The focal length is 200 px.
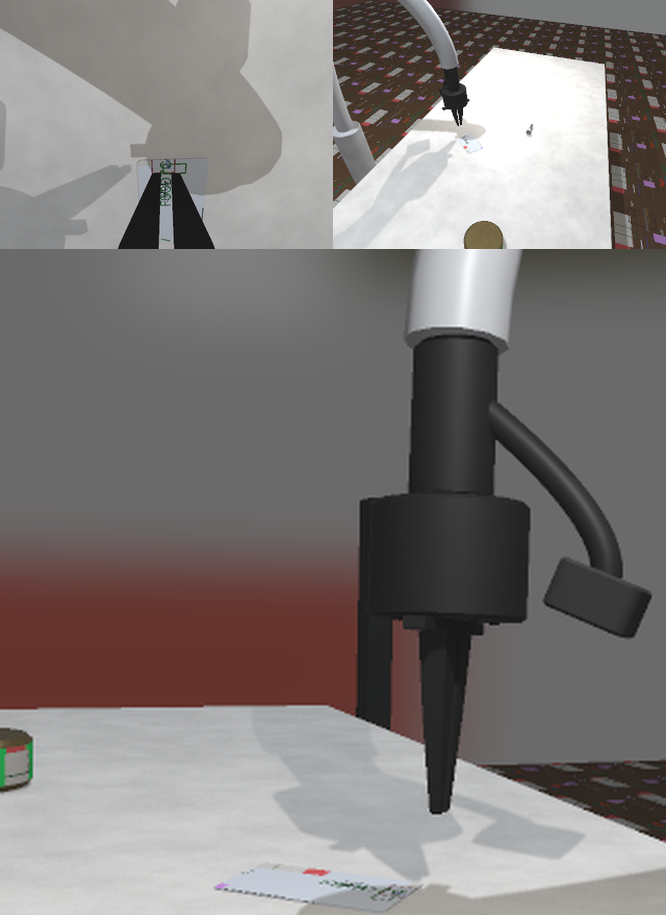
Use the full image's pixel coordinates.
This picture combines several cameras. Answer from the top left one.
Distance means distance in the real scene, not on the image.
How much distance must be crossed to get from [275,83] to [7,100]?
174 millimetres

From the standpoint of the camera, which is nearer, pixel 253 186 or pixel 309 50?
pixel 309 50

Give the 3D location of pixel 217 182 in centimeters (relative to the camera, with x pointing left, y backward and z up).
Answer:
(-4.1, -15.8, -4.7)

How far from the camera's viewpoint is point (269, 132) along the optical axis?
0.144m

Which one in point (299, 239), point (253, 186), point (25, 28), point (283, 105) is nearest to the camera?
point (25, 28)

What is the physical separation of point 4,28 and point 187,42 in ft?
0.337

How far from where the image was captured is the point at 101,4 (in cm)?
10.8

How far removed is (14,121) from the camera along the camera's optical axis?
0.420 feet

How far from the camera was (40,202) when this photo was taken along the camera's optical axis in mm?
153

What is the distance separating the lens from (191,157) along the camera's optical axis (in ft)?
0.484

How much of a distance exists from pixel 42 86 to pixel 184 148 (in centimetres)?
10.2

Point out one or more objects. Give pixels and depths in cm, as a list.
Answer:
- card (192, 180): 15.4 cm

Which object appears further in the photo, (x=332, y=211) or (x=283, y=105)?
(x=332, y=211)

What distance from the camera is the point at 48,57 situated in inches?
4.55

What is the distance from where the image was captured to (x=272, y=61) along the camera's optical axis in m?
0.125

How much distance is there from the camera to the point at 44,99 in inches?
4.89

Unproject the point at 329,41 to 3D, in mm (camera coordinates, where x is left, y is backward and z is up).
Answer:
(-102, -123, 53)

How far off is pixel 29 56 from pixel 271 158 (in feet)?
0.589
